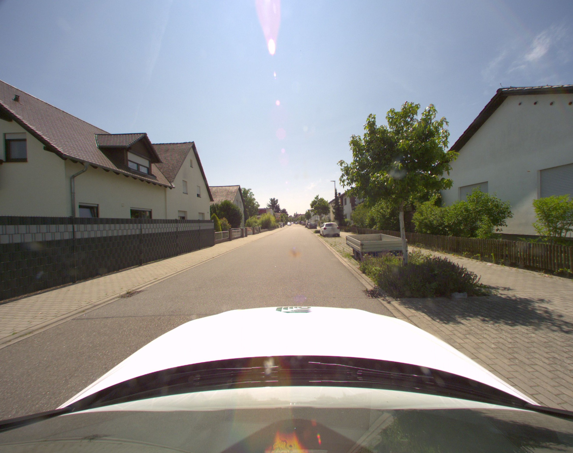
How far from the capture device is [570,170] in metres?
7.28

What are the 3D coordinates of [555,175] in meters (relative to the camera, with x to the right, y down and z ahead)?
(9.52, -1.77, 7.72)

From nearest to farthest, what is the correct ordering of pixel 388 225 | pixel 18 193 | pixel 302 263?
pixel 302 263
pixel 18 193
pixel 388 225

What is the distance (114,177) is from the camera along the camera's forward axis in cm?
1135

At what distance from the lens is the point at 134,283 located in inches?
235

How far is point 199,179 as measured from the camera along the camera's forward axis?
2197 centimetres

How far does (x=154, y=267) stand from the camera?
8.05 meters

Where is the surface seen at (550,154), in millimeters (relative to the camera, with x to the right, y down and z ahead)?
(9412, -2507, 7751)

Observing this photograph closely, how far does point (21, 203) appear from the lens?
8.89m

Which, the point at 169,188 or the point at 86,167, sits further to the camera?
the point at 169,188

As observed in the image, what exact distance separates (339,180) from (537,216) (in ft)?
21.6

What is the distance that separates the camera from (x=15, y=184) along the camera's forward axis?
8847mm

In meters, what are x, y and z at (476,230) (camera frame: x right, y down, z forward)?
(7.19, 0.19, 8.27)

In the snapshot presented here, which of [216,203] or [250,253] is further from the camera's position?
[216,203]

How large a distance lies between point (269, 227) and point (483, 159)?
1509 inches

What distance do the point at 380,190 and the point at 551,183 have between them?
7.50 metres

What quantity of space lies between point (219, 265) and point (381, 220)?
1296cm

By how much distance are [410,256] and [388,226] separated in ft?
34.9

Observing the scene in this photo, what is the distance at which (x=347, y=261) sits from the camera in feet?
27.2

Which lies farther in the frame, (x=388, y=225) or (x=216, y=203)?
(x=216, y=203)

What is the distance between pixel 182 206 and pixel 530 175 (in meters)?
21.1

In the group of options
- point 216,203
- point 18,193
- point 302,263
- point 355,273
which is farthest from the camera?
point 216,203

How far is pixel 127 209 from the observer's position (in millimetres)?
12151
